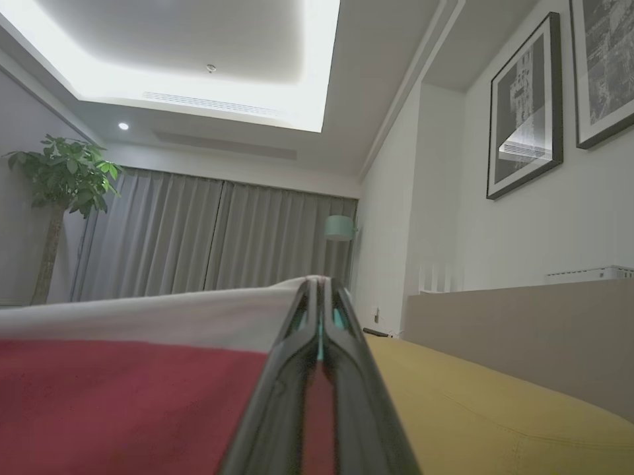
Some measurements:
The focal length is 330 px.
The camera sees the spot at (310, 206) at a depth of 381cm.
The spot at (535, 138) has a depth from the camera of 121cm.
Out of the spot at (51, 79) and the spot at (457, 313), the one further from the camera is the spot at (51, 79).
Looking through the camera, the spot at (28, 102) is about 272cm away.
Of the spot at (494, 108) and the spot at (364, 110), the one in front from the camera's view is the spot at (494, 108).
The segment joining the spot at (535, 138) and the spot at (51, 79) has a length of 355cm.
